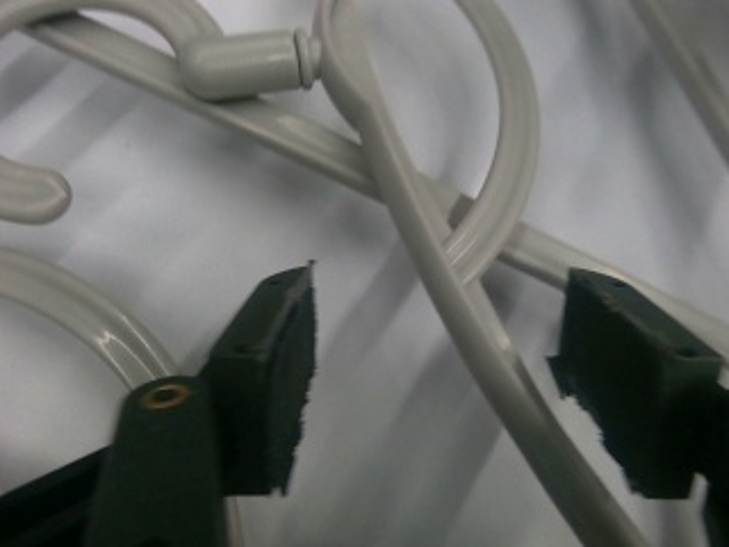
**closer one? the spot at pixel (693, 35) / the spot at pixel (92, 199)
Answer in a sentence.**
The spot at pixel (92, 199) is closer.

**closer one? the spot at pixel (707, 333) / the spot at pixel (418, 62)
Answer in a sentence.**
The spot at pixel (707, 333) is closer.

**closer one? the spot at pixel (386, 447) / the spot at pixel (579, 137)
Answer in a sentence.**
The spot at pixel (386, 447) is closer.

